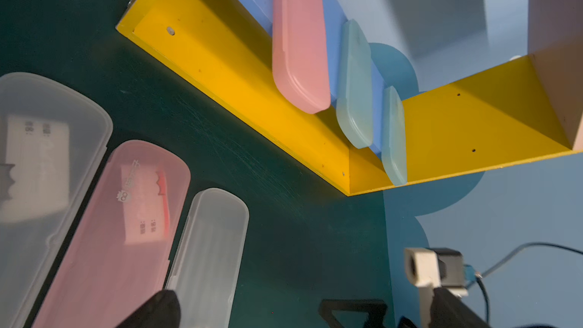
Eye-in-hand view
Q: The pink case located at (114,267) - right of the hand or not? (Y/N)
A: N
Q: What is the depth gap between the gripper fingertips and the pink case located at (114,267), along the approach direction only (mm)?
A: 85 millimetres
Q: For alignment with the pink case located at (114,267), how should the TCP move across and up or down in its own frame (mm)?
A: left 159 millimetres; down 89 millimetres
